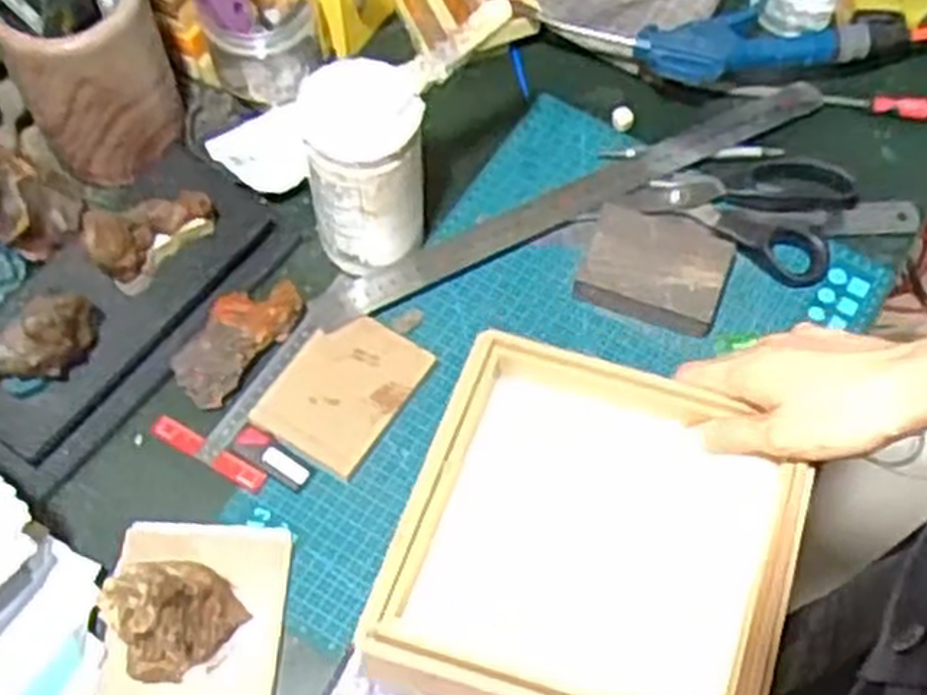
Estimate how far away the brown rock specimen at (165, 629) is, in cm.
58.5
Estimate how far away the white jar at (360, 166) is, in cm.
68.5
